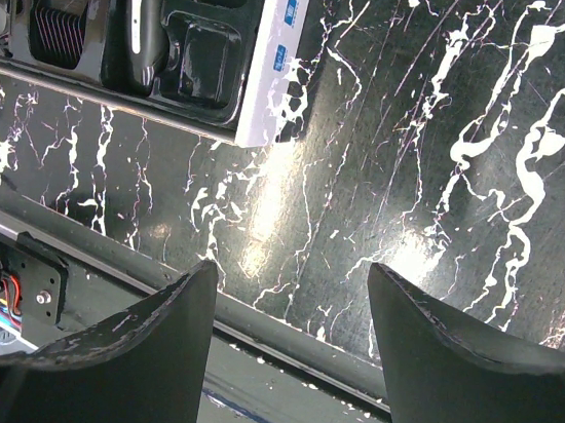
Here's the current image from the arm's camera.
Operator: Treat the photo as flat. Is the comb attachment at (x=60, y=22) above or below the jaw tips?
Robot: Above
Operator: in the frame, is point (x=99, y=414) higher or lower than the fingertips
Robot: Lower
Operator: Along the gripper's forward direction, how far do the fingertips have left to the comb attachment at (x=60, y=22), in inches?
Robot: 8.4 in
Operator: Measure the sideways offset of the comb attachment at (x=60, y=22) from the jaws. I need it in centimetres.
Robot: Left: 16.8 cm
